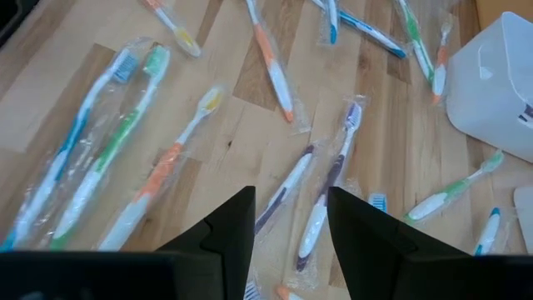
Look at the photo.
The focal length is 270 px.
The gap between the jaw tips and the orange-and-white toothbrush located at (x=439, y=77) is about 14 in.
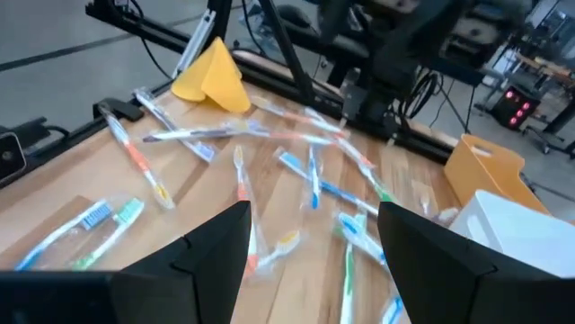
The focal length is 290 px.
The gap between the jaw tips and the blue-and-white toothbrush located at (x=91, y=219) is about 10 in.
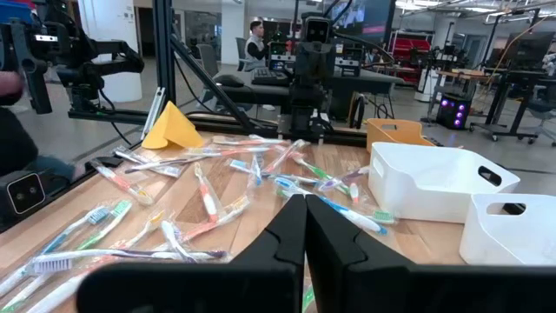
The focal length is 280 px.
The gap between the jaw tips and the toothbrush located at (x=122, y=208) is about 14 in.
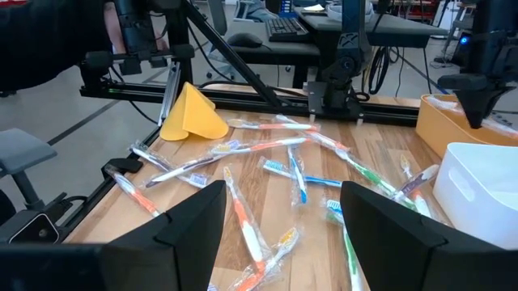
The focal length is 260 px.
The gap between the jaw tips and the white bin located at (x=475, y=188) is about 13 in.
